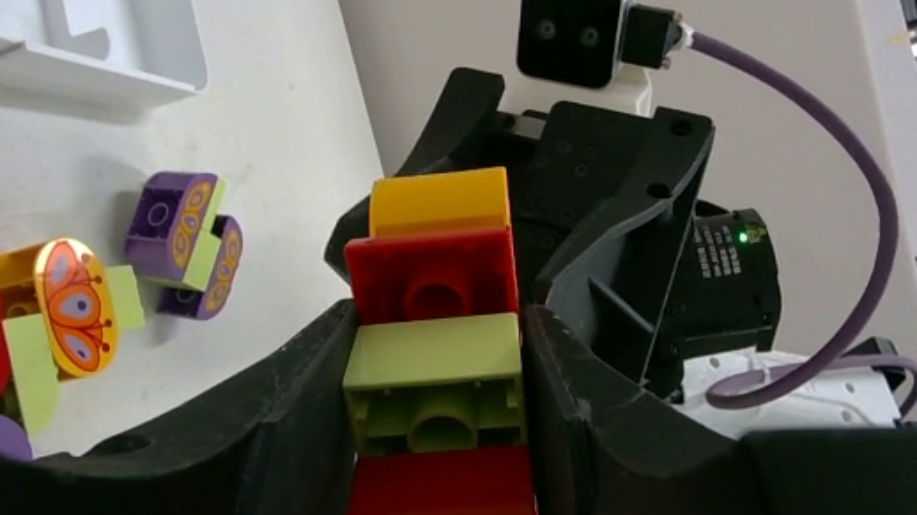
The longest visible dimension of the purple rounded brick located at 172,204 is 6 centimeters.
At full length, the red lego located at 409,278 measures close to 3 centimeters.
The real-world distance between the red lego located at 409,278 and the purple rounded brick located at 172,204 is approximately 28 centimeters.
